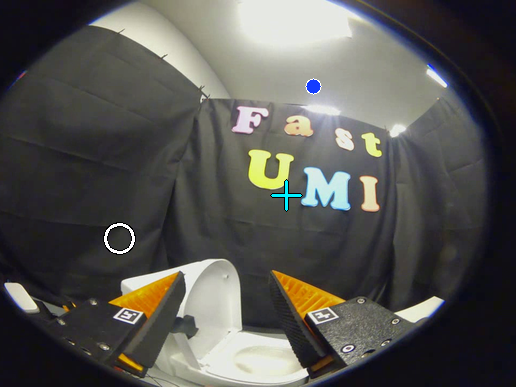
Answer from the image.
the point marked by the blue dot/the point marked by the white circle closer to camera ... The point marked by the white circle.
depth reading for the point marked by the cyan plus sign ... 45.5 in.
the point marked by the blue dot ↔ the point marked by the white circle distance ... 136.5 in.
